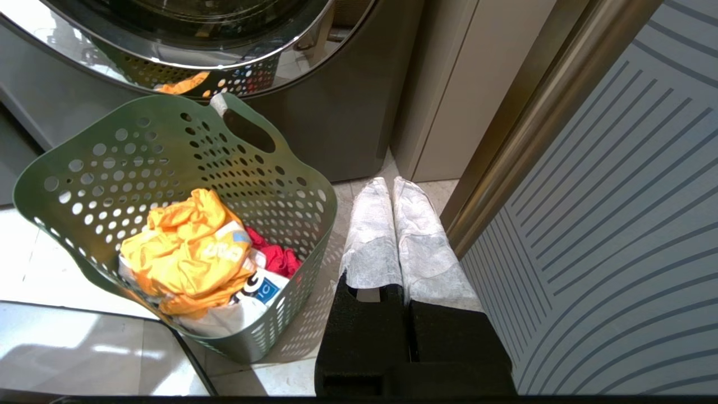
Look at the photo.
The real-world width of the yellow garment at (x=185, y=256) is close to 7.8 inches.
The 3D distance between the laundry basket at (x=163, y=149) and the yellow garment at (x=185, y=256) comes to 7.7 inches.
The yellow garment at (x=185, y=256) is at a depth of 25.0 inches.
Relative to the camera, the laundry basket at (x=163, y=149) sits at a depth of 25.4 inches.
